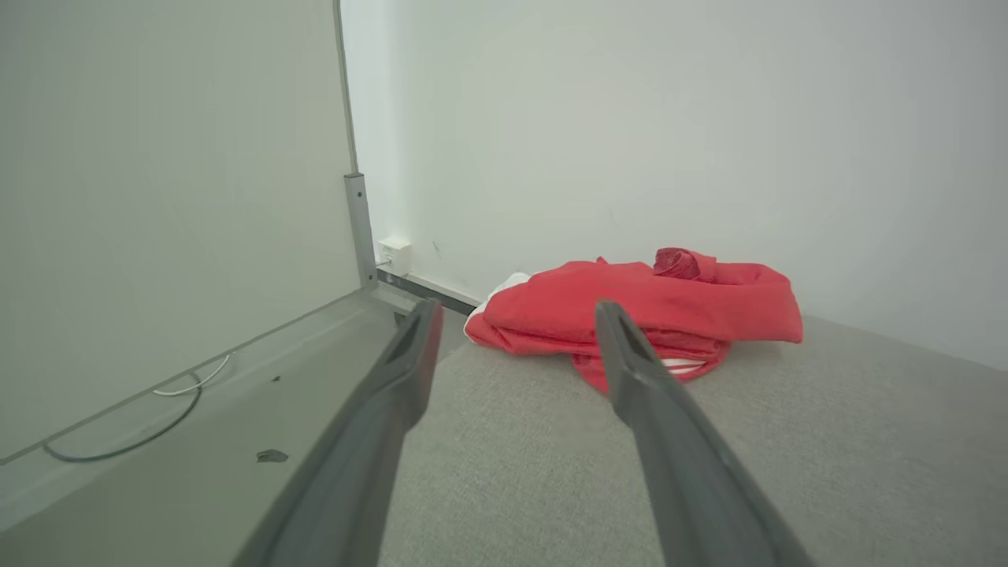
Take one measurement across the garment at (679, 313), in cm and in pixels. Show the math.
Physical size ≈ 29.8 cm
Edges: (475, 343), (795, 297)
Size in pixels = √((795 − 475)² + (343 − 297)²) = 323 px
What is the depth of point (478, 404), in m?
0.32
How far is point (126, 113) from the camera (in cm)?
53.0
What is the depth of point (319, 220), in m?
0.86
